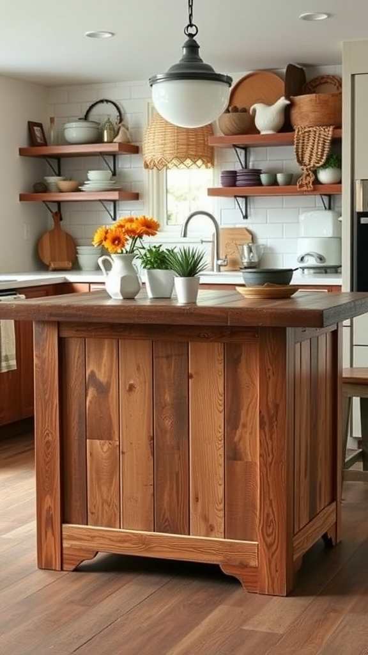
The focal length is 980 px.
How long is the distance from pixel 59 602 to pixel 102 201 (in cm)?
414

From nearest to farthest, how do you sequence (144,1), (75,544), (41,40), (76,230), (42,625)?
(42,625)
(75,544)
(144,1)
(41,40)
(76,230)

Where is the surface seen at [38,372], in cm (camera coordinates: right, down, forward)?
(-52, 16, 349)

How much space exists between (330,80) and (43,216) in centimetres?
233

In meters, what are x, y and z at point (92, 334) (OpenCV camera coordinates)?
(-0.32, 0.03, 3.42)

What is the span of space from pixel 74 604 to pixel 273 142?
12.0 feet

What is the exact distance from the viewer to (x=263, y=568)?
3.25m

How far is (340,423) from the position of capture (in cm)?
384

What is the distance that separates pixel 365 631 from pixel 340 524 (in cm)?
95

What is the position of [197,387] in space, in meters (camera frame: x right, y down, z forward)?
(0.04, 0.20, 3.33)

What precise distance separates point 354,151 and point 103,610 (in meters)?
3.31

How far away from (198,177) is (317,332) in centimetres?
340

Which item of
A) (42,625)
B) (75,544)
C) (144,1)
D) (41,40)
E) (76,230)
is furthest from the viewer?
(76,230)

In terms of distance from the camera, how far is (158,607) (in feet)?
10.3

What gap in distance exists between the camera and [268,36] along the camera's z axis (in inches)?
212

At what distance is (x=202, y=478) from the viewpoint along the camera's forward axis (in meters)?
3.35

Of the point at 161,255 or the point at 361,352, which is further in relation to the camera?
the point at 361,352

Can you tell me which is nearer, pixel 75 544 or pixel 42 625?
pixel 42 625

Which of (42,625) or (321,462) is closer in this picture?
(42,625)

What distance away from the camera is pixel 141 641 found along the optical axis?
286cm

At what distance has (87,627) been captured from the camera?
2.96 m

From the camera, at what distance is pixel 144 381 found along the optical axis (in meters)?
3.39

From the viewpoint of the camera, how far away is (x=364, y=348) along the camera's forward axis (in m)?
5.57
